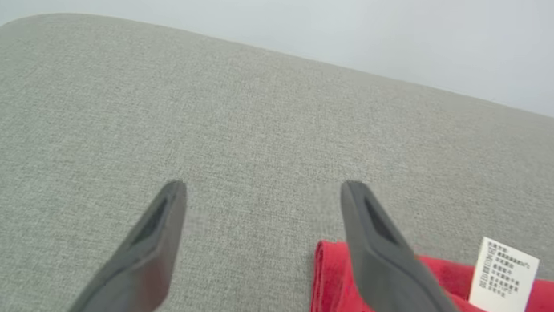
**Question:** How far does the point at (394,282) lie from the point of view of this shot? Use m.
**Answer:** The depth of the point at (394,282) is 0.074 metres.

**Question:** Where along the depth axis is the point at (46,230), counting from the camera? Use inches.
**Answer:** In this image, the depth of the point at (46,230) is roughly 7.4 inches.

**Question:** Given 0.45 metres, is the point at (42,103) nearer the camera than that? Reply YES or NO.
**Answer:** YES

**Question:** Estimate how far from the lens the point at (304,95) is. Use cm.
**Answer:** The camera is separated from the point at (304,95) by 33.3 centimetres.

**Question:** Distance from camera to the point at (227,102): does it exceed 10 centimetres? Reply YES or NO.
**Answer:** YES

